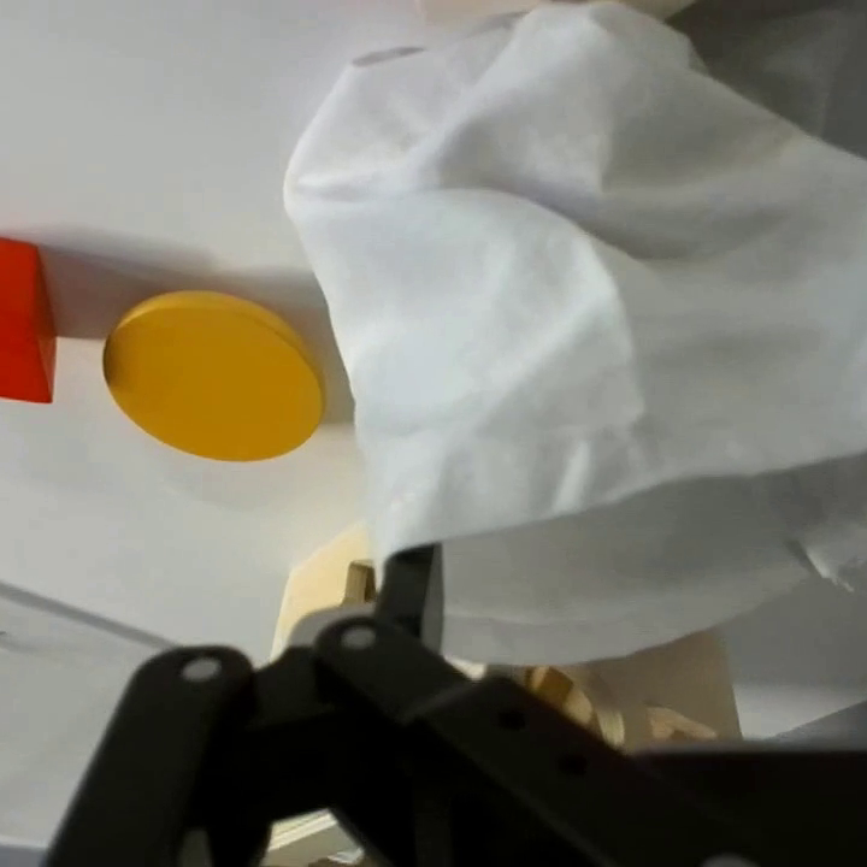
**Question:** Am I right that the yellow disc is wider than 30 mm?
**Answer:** Yes

